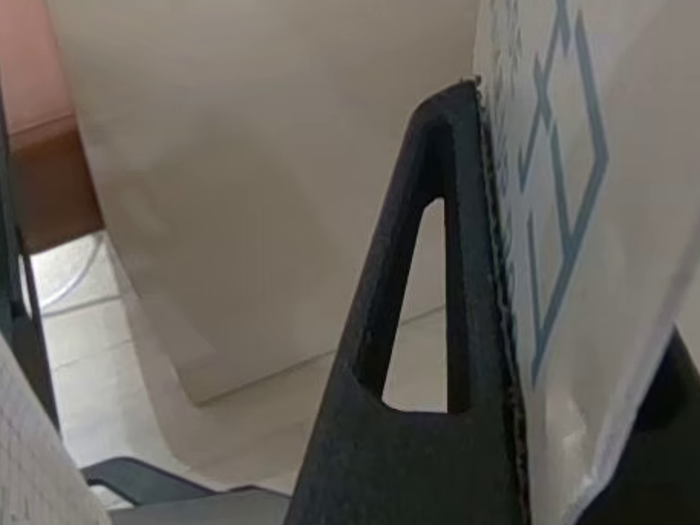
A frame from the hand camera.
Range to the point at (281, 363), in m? 1.126
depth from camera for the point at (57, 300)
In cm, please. 127.5
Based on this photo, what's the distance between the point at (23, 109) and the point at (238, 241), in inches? 9.6
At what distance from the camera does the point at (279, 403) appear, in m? 1.111
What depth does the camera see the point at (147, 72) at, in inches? 30.7
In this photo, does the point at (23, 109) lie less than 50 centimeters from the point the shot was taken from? nope
